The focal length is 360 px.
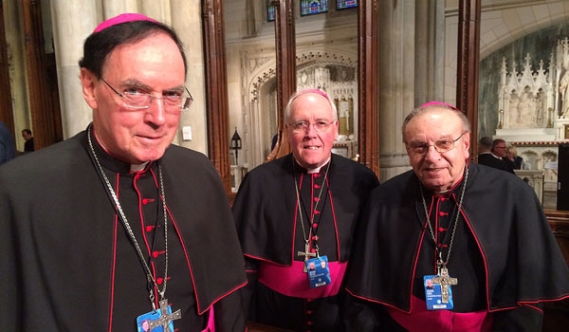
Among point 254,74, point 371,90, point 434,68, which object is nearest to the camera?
point 371,90

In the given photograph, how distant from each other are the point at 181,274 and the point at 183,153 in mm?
530

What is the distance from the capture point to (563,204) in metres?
3.32

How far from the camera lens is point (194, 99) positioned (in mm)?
4633

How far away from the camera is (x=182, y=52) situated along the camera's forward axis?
1.29 m

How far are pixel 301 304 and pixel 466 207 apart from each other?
3.53 feet

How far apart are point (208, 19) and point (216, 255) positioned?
373 centimetres

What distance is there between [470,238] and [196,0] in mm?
4120

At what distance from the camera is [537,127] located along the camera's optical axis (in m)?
8.73

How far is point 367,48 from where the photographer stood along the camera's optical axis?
4285 mm

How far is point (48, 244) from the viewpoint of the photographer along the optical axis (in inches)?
43.9

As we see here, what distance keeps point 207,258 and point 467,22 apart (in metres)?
3.62

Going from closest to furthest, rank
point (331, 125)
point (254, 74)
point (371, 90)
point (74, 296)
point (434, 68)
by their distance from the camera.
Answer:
point (74, 296) → point (331, 125) → point (371, 90) → point (434, 68) → point (254, 74)

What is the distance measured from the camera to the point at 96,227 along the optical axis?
3.97 feet

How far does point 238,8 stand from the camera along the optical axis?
34.1 feet

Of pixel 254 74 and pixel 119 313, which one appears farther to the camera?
pixel 254 74

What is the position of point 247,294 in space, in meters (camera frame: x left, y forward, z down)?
(0.22, 2.19, 0.77)

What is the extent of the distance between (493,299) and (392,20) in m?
5.89

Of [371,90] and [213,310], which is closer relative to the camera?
[213,310]

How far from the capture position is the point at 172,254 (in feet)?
4.51

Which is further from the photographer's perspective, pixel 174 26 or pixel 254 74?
pixel 254 74

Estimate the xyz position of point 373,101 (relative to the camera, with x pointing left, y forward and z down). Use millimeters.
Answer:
(-1076, 4422, -777)

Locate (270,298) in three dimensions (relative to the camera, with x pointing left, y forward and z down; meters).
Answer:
(0.09, 2.28, 0.83)
